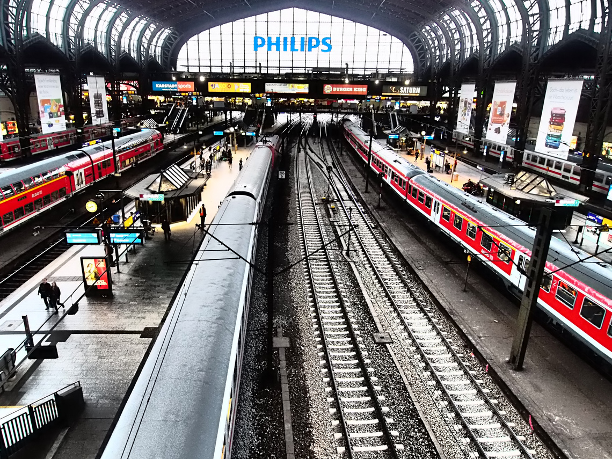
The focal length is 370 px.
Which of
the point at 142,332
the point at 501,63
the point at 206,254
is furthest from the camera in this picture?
the point at 501,63

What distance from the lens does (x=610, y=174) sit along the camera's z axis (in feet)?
81.6

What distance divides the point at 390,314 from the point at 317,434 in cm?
548

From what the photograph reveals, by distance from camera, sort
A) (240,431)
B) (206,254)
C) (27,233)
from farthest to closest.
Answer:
(27,233), (206,254), (240,431)

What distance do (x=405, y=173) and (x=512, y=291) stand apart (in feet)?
35.6

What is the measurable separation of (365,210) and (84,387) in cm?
1824

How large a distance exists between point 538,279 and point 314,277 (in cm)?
764

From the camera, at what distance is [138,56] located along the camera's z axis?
185ft

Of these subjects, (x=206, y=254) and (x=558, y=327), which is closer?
(x=206, y=254)

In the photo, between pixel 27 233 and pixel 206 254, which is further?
pixel 27 233

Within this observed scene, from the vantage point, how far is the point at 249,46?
59866 mm

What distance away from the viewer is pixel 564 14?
2782 centimetres

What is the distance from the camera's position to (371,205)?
25.4 m

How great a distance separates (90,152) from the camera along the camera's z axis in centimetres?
2529

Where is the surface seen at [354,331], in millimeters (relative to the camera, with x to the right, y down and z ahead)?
(1442, 3095, 11731)

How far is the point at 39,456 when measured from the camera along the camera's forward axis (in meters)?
7.35

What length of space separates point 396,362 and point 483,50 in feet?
132

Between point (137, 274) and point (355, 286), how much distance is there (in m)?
8.87

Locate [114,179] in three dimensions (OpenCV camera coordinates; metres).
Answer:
(-15.06, -3.95, 28.33)

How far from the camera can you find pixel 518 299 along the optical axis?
1389 centimetres

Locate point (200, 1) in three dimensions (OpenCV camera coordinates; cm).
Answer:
(-1295, -2799, 4366)

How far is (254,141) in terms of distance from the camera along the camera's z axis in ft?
163
